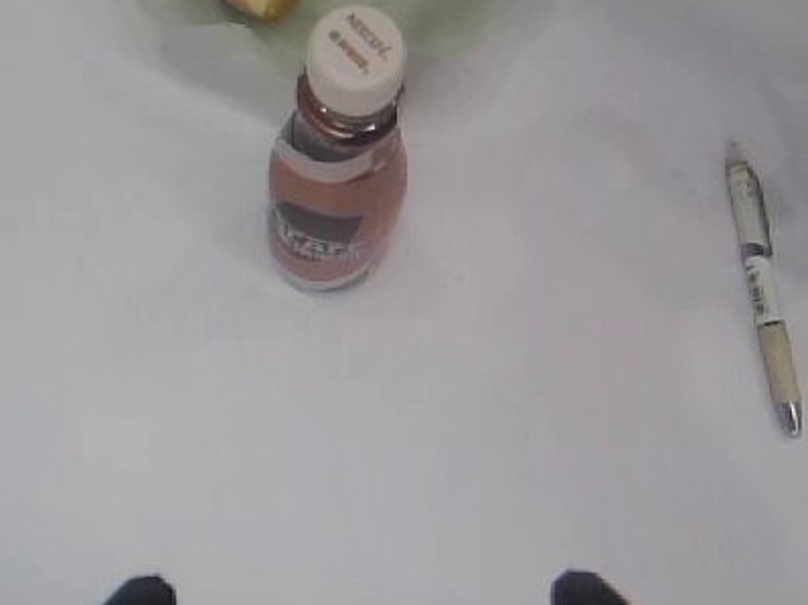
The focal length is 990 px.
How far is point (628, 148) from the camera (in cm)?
50.1
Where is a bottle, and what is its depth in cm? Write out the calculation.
Pixel: (339, 152)
Edge pixels: (275, 146), (404, 151)
Span in pixels = sqrt((404 - 275)^2 + (151 - 146)^2) = 129 px
Actual span ≈ 4.9 cm
Depth = focal length * actual span / span in pixels = 990 * 4.9 / 129 = 37.6 cm
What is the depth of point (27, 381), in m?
0.45
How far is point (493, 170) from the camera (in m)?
0.49
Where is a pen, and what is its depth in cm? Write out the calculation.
Pixel: (744, 189)
Edge pixels: (736, 143), (791, 436)
Span in pixels = sqrt((791 - 736)^2 + (436 - 143)^2) = 298 px
Actual span ≈ 15.0 cm
Depth = focal length * actual span / span in pixels = 990 * 15.0 / 298 = 49.8 cm
